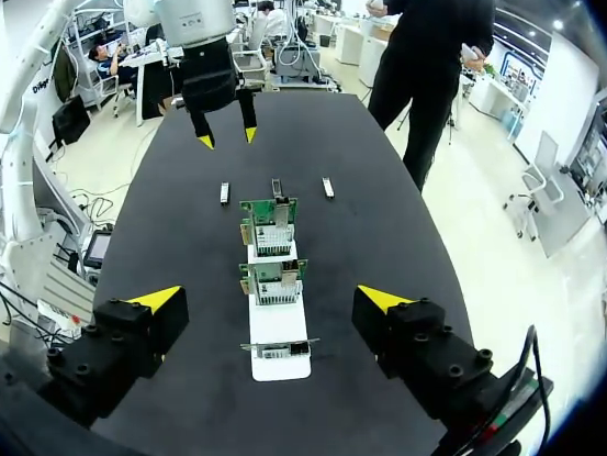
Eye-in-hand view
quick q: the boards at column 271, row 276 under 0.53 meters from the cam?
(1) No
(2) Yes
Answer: (2) Yes
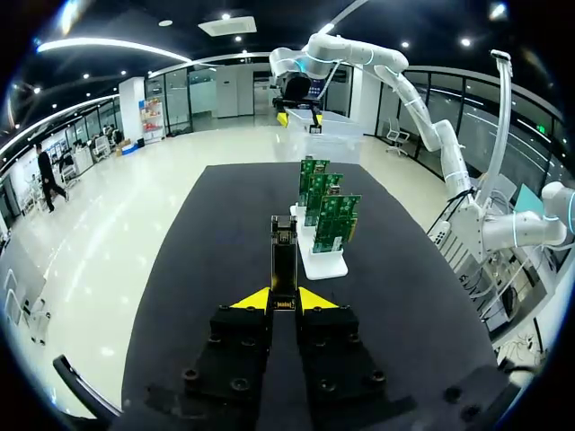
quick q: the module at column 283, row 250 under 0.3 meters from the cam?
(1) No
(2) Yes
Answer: (2) Yes
